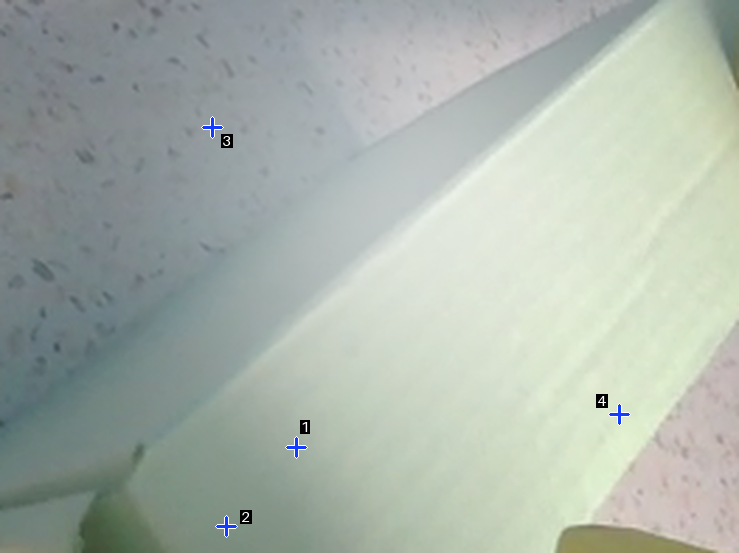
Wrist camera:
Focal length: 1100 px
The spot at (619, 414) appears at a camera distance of 13.7 centimetres.
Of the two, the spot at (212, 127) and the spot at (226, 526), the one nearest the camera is the spot at (226, 526).
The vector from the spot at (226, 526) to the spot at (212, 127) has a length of 15.1 centimetres.
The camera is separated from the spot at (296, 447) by 10.8 centimetres.
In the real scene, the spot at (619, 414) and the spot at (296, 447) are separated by 4.7 centimetres, point to point.
